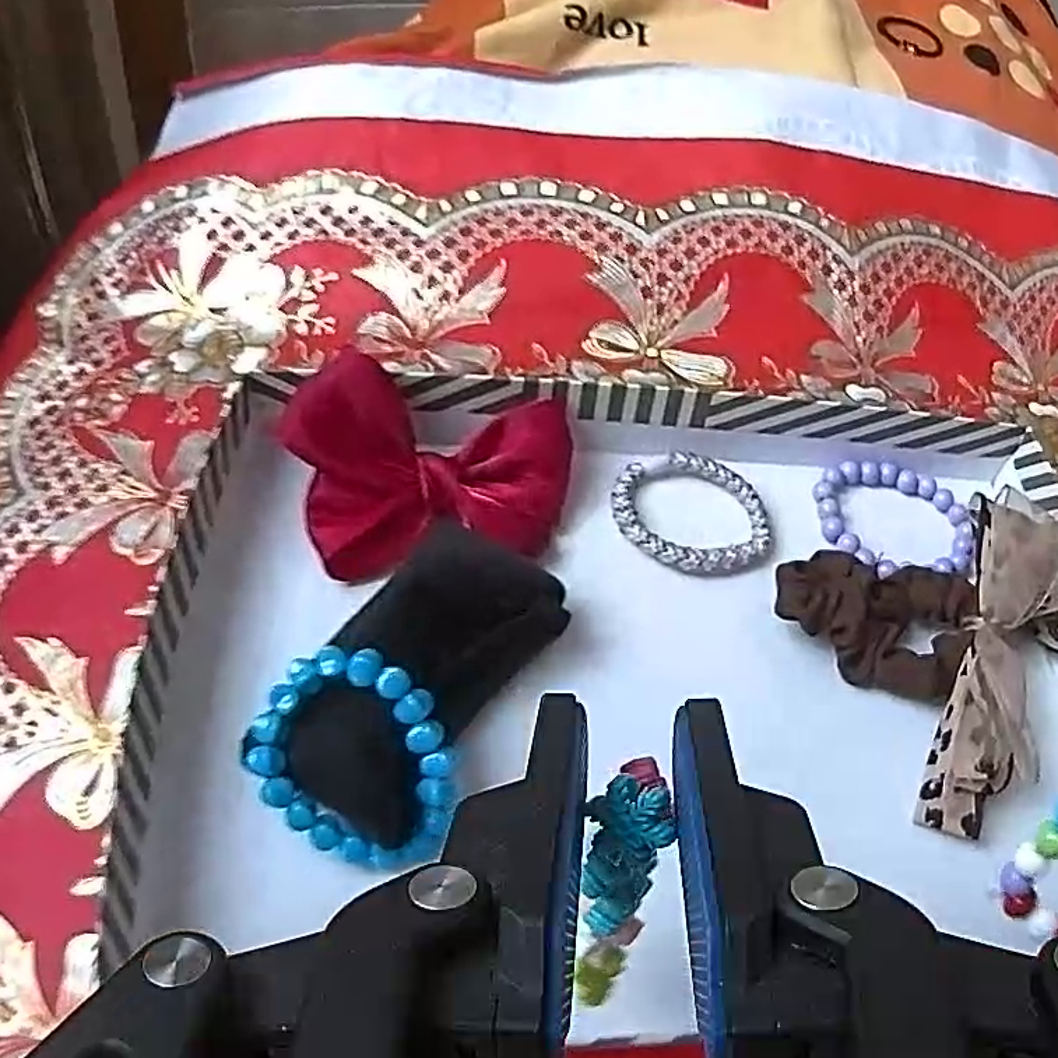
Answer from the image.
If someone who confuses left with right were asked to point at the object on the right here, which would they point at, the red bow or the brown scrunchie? The red bow.
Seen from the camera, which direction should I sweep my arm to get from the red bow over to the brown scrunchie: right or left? Right.
